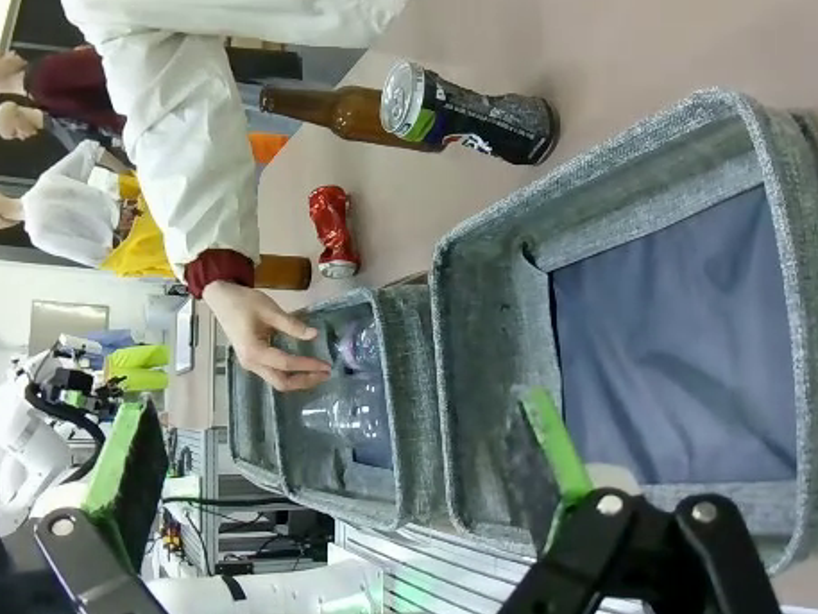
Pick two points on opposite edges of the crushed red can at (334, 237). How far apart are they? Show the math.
Actual size ≈ 12.1 cm
Edges: (327, 187), (341, 276)
Size in the image = √((341 − 327)² + (276 − 187)²) = 90 px
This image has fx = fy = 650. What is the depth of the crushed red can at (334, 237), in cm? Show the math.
Depth = focal length × actual size / size in the image = 650 × 12.1 / 90 = 87.4 cm
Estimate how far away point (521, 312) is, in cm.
48.3
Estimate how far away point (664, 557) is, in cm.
8.9
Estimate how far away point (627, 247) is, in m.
0.396
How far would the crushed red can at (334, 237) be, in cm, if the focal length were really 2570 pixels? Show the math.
Depth = focal length × actual size / size in the image = 2570 × 12.1 / 90 = 345.5 cm
